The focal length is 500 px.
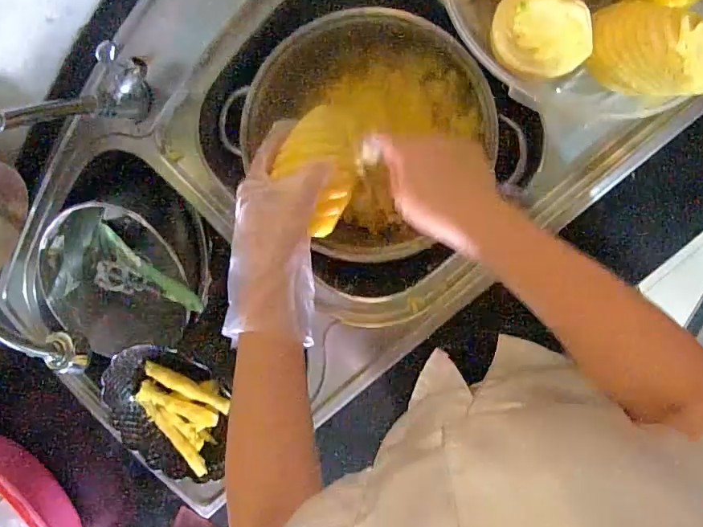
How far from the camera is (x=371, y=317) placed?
50.3 cm

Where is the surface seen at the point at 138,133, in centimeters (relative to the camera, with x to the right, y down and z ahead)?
(-23.5, -15.2, 50.1)

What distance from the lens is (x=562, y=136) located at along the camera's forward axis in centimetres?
41.0

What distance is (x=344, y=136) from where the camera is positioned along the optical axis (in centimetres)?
45.4

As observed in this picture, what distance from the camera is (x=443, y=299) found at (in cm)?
47.2

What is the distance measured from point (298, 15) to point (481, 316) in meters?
0.360

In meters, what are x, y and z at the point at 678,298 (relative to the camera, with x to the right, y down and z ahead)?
(0.845, 0.057, 1.086)

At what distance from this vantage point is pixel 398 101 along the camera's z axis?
53.8 centimetres

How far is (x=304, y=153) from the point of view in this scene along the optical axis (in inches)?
17.54

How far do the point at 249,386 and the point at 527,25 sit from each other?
33.3 centimetres

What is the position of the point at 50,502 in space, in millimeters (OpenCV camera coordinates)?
(-524, 369, 652)

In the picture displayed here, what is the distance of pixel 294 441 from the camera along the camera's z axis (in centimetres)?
38.8

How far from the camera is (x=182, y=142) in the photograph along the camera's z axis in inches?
19.75

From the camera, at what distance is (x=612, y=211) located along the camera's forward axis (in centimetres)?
39.5
